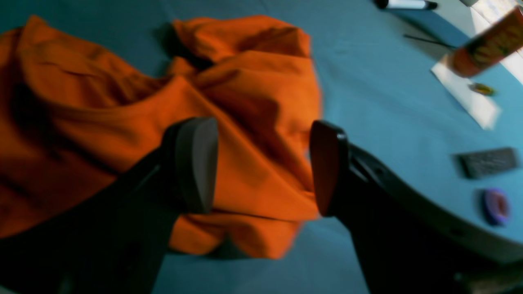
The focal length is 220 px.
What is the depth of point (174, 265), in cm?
19.0
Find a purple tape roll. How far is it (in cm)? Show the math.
Position in the image: (496, 209)
Opposite edges: (495, 188), (495, 225)
Apparent span = 225 − 188 = 37 px
Physical span ≈ 5.3 cm
Distance from the camera = focal length × physical span ÷ apparent span = 220 × 5.3 ÷ 37 = 31.5 cm
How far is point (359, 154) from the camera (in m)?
0.08
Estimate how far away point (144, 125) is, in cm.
18.7
